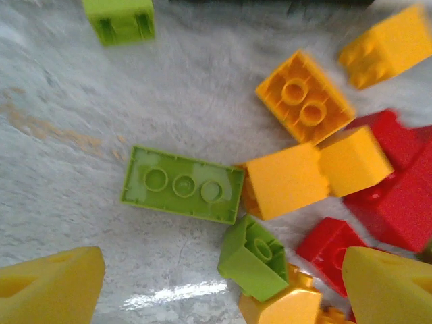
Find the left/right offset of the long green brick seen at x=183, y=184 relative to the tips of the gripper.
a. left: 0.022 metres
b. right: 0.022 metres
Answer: a
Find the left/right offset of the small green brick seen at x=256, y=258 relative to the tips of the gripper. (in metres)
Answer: Right: 0.016 metres
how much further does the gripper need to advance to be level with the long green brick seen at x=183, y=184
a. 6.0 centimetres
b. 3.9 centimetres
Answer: a
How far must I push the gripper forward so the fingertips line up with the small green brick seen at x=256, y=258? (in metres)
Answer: 0.028 metres
